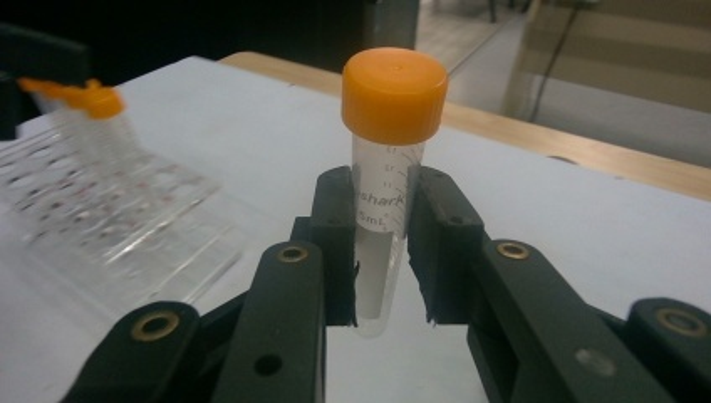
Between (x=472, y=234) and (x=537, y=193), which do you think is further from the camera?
(x=537, y=193)

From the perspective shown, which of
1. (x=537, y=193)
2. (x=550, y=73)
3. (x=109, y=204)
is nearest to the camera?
(x=109, y=204)

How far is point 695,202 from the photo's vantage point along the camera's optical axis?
1.083ft

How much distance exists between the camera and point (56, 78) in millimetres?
194

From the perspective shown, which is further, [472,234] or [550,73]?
[550,73]

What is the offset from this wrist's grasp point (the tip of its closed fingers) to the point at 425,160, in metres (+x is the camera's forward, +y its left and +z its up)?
(0.261, -0.063, 0.048)

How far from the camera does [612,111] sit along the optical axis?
188.7 centimetres

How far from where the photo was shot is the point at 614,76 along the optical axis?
50.16 inches

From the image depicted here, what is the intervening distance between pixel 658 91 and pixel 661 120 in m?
0.79

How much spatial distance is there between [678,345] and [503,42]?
10.142ft

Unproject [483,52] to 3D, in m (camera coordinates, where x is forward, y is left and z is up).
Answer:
(2.530, -0.897, 1.033)

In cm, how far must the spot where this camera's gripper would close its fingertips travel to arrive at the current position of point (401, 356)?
14.1

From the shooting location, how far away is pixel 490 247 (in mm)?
75

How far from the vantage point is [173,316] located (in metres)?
0.06

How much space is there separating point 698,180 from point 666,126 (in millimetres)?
1847

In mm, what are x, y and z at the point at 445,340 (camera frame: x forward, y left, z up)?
(230, -57, -88)

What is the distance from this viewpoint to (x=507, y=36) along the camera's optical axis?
9.296 feet

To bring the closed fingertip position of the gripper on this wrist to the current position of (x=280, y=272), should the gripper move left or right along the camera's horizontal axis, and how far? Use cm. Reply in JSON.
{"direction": "left", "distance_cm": 2.2}

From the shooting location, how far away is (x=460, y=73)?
2253mm

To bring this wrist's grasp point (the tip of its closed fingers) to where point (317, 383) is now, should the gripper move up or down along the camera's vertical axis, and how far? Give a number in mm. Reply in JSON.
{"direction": "down", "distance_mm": 17}

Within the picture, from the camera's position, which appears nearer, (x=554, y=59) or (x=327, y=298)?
(x=327, y=298)

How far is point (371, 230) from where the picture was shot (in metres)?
0.09

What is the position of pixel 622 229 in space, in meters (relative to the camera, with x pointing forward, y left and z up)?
(0.303, -0.224, -0.023)

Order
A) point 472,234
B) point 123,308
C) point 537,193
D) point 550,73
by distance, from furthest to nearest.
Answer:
point 550,73
point 537,193
point 123,308
point 472,234

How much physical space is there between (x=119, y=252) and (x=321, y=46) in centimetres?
138.2

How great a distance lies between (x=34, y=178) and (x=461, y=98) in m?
2.00

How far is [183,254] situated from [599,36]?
148.1 cm
